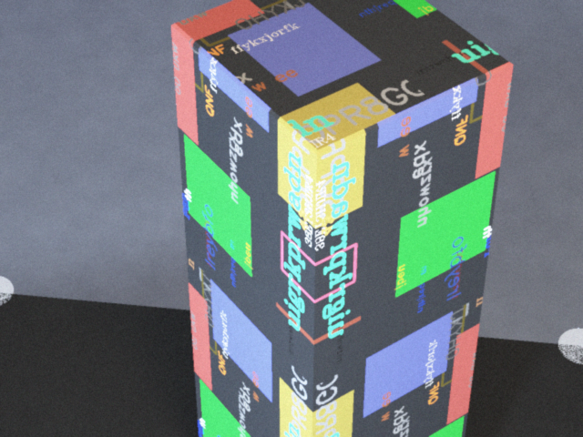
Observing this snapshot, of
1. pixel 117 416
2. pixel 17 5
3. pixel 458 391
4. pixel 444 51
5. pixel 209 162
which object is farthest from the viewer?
pixel 17 5

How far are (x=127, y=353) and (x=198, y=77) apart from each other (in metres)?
0.21

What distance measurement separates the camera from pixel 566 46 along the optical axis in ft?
8.44

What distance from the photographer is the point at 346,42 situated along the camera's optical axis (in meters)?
0.40

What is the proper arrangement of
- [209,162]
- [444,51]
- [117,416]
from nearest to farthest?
[444,51] < [209,162] < [117,416]

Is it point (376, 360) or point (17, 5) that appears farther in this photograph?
point (17, 5)

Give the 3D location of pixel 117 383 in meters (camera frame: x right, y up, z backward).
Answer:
(-0.070, -0.066, -0.575)

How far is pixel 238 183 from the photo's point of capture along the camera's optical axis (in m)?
0.41

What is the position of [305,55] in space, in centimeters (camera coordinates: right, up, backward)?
(0.4, 4.5, -39.3)

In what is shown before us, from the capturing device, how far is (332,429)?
44.3cm

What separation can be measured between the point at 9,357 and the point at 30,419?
0.04 metres

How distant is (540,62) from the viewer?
253.9cm

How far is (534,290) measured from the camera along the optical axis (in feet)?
6.97

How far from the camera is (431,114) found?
0.38 metres

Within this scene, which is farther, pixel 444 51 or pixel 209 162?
pixel 209 162

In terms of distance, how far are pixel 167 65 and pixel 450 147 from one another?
85.33 inches

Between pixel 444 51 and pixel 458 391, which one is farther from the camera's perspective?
pixel 458 391

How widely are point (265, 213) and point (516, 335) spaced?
1.70 meters

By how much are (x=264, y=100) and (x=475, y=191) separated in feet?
0.24

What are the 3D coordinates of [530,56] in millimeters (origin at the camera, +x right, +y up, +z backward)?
(424, 287, -2551)

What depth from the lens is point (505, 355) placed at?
1.923 feet

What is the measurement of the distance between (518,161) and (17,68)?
2.907ft

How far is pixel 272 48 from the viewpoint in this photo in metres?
0.40
